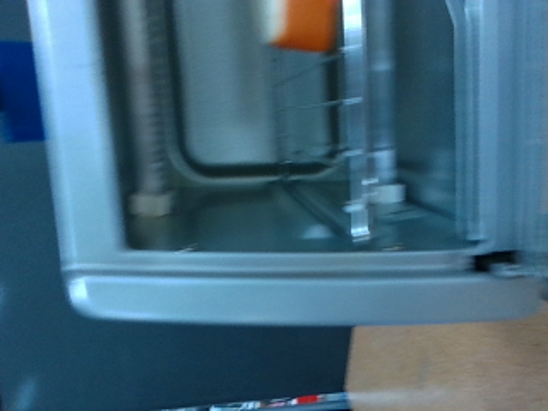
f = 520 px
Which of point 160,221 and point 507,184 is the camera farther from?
My answer is point 160,221.
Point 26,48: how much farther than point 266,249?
Around 2.3 inches deeper.
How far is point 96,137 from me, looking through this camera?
Close to 7.6 inches.
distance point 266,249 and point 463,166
They're about 3.3 inches apart.
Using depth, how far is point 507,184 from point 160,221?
About 6.1 inches, straight-line.
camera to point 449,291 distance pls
It's 7.5 inches away.
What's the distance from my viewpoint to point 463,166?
Roughly 8.0 inches from the viewpoint.
